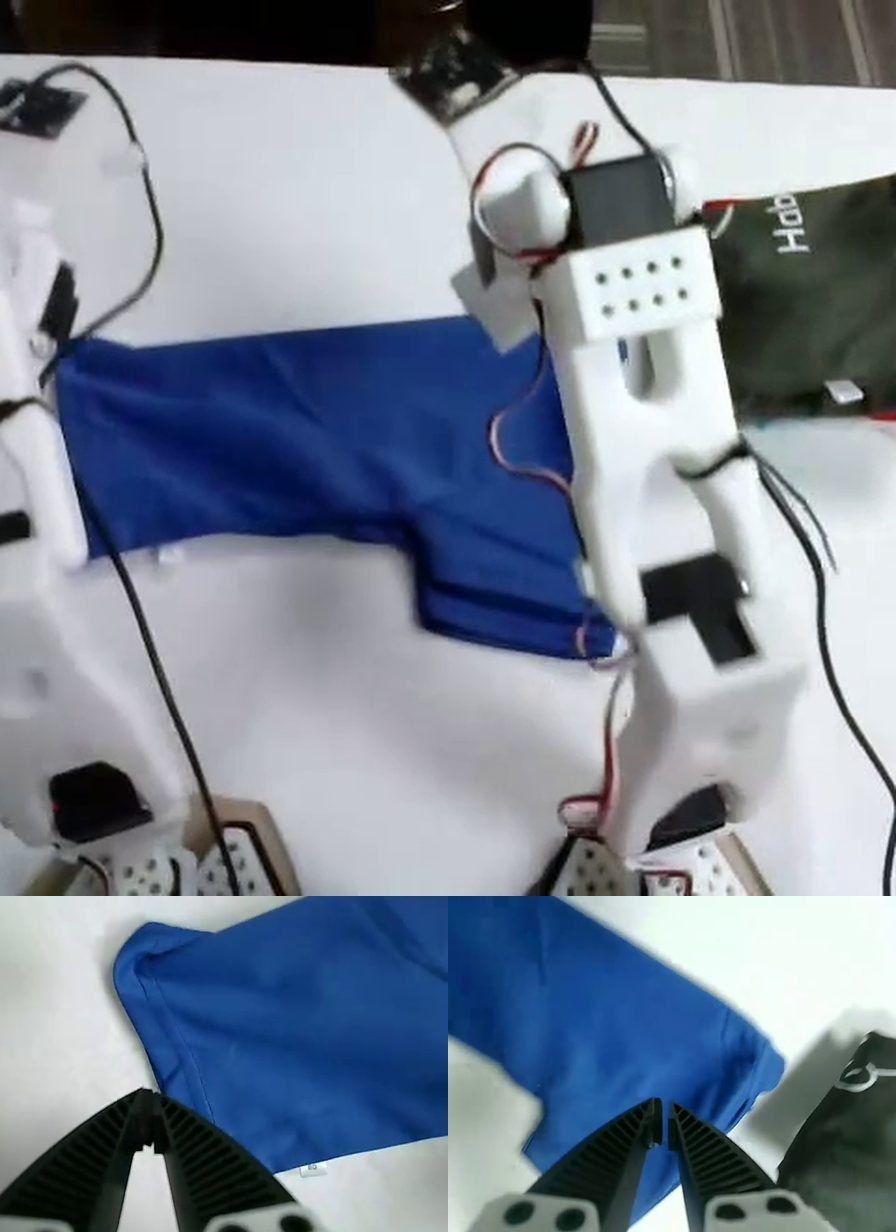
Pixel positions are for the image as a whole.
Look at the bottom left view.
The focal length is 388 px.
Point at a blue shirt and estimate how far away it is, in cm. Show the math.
Position in the image: (303, 1038)
Endpoints: (279, 908), (345, 1154)
Size in the image = √((345 − 279)² + (1154 − 908)²) = 255 px
Actual size ≈ 14.0 cm
Depth = focal length × actual size ÷ size in the image = 388 × 14.0 ÷ 255 = 21.3 cm
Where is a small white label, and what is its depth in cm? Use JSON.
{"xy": [312, 1168], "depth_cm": 22.6}
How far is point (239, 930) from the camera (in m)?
0.192
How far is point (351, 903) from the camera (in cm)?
18.5
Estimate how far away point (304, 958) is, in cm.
19.3
